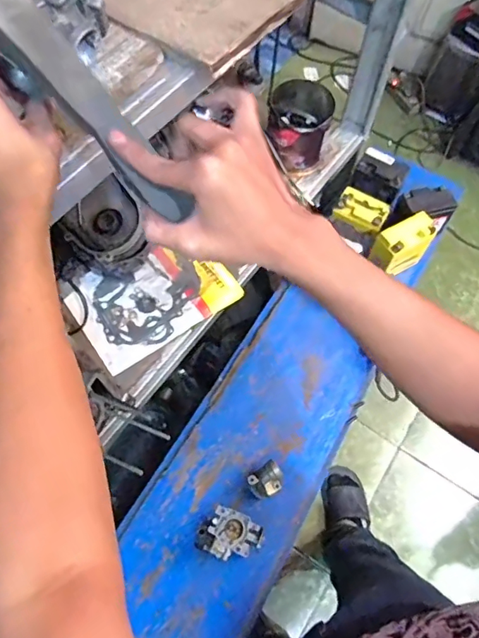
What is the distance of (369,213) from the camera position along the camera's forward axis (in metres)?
1.066

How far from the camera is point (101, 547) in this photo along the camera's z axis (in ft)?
0.964

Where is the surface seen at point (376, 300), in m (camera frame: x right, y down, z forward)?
(0.101, -0.013, 0.361)

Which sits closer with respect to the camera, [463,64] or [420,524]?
[420,524]

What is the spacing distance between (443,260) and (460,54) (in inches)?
29.47

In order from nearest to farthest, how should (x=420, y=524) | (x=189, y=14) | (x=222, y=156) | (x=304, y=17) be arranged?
1. (x=222, y=156)
2. (x=189, y=14)
3. (x=420, y=524)
4. (x=304, y=17)

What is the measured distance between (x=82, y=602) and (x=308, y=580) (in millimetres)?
1132

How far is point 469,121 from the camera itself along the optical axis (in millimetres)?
1803

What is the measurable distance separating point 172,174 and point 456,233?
157.7 centimetres

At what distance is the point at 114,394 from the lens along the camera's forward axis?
30.08 inches

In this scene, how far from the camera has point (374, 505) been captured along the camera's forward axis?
132.5 centimetres

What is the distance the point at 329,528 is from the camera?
1285 millimetres

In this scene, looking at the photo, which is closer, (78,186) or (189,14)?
(78,186)

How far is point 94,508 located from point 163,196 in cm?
22.2

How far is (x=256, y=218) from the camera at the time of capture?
0.345m

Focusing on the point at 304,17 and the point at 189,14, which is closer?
the point at 189,14

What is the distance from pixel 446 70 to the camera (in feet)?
5.878

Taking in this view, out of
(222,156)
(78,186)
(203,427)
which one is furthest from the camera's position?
(203,427)

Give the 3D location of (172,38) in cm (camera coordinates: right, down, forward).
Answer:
(-6.6, -27.9, 48.5)

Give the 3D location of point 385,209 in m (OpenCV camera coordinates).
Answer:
(0.318, -0.239, 1.065)

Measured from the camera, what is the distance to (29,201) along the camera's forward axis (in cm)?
34.8

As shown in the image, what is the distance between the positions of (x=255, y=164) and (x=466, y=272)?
1503 millimetres

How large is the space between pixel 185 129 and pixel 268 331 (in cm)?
68.0
